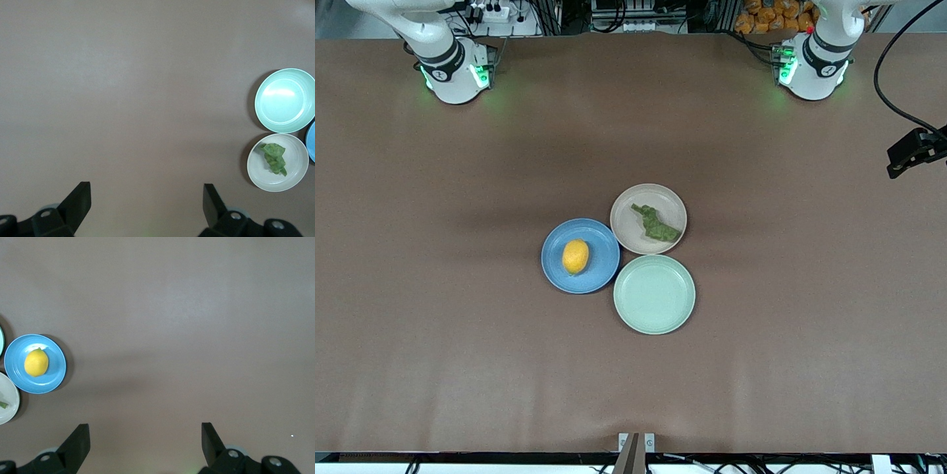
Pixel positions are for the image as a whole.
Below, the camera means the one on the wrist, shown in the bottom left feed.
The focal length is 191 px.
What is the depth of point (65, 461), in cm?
11.2
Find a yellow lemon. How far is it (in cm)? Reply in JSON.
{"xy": [37, 363], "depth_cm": 57.7}
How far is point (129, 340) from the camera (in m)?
0.64
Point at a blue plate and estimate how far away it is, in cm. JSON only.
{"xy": [54, 377], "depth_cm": 63.8}
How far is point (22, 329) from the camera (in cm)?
63.0
